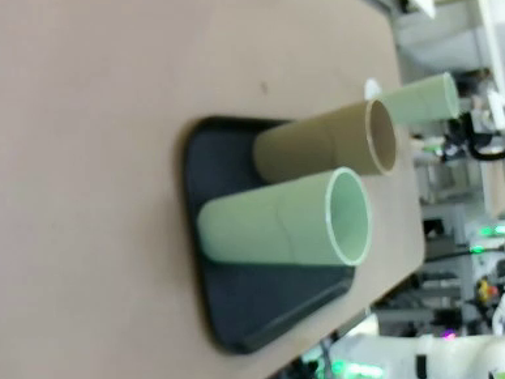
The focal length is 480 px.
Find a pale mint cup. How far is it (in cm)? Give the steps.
Position in the image: (426, 101)
Edges: (415, 83), (425, 122)
Span in the image = sqrt((425 - 415)^2 + (122 - 83)^2) = 40 px
Real span ≈ 7.5 cm
Distance from the camera = focal length * real span / span in the image = 480 * 7.5 / 40 = 90.0 cm
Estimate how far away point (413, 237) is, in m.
1.042
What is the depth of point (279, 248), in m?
0.422
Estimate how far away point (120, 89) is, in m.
0.402
